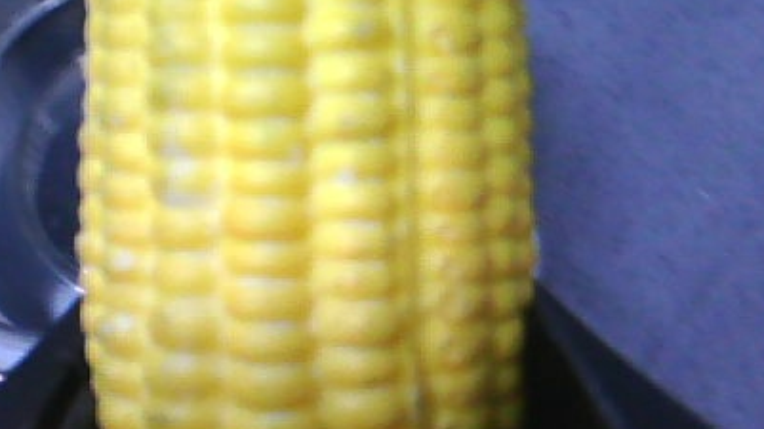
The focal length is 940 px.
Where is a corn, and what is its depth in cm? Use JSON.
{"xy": [307, 241], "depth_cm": 7.7}
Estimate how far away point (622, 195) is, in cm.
41.3
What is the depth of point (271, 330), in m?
0.076
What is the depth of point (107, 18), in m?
0.086
